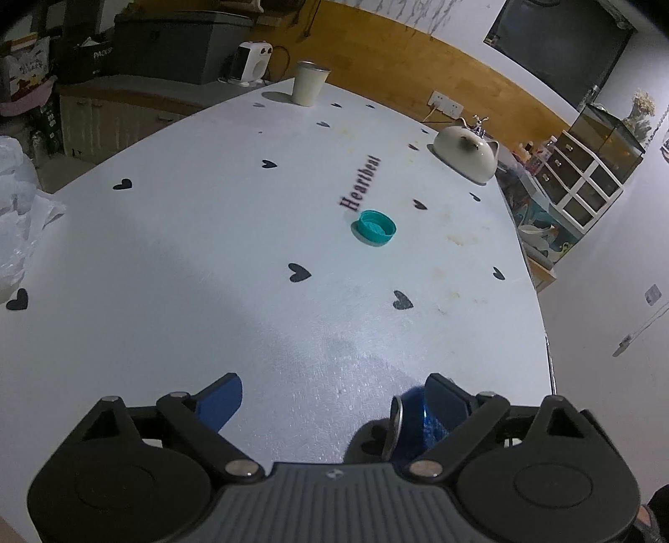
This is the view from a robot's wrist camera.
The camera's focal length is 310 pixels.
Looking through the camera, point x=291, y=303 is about 28.8 cm away.
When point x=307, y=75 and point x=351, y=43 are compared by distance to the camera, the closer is point x=307, y=75.
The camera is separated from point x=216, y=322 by 24.9 cm.
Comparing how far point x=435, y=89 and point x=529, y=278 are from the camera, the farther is point x=435, y=89.
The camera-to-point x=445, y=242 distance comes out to 45.1 cm.
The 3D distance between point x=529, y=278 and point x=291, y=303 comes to 45.4 cm.
